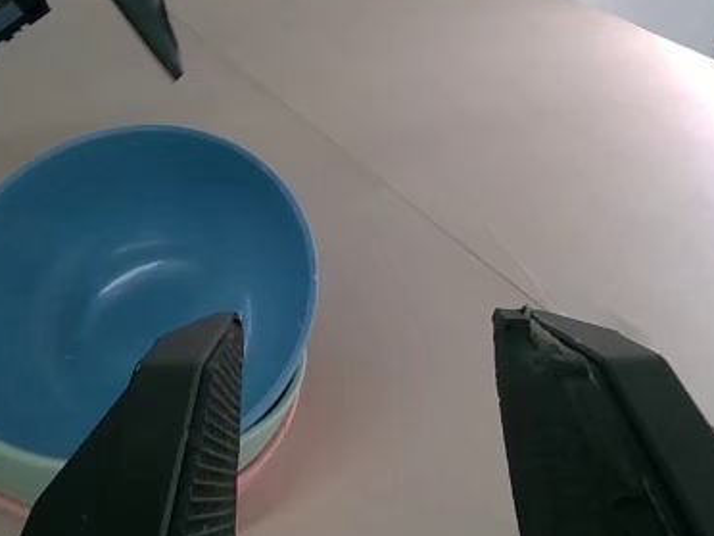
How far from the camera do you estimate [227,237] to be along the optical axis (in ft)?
0.980

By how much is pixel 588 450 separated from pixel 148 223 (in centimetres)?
25.8

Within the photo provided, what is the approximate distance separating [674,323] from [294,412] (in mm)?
210

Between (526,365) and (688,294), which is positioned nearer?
(526,365)

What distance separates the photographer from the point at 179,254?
307 mm

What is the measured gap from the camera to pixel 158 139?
0.285 metres

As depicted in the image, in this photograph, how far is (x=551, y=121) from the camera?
55.8 centimetres

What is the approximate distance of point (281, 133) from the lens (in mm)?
502

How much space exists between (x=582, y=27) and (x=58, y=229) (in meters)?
0.587

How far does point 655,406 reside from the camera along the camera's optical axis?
72 mm

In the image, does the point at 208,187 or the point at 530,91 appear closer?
the point at 208,187

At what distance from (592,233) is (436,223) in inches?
3.66

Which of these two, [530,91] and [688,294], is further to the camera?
[530,91]

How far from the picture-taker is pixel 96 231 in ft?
0.969

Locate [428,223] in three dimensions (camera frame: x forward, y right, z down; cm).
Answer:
(44.7, 4.1, -2.6)

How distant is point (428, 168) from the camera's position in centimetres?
49.3

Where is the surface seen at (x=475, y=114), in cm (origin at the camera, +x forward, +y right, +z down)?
(55.5, 8.5, -11.2)

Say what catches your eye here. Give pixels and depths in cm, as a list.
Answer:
- green bowl (10, 465): 21.3 cm
